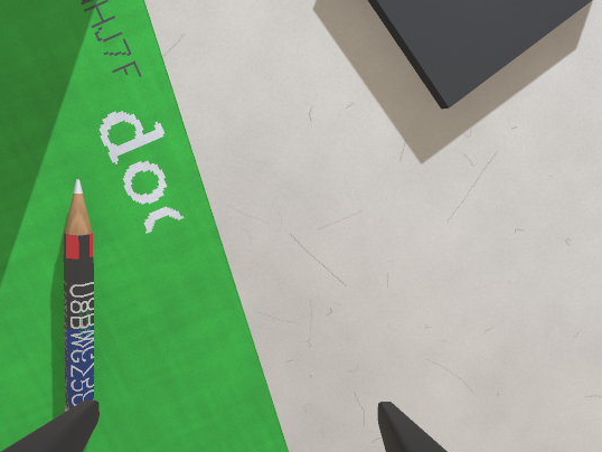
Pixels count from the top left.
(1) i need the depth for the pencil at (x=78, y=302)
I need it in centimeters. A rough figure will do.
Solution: It's roughly 18cm from the lens.
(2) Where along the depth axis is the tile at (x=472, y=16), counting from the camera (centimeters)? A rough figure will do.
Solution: Close to 17cm.
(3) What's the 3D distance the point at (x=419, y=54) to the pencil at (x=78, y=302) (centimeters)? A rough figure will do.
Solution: Roughly 14cm in a straight line.
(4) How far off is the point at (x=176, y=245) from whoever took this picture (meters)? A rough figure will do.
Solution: About 0.19m from the camera.
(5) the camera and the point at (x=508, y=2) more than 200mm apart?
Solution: no
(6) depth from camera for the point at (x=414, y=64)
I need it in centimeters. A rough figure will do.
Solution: Close to 18cm.
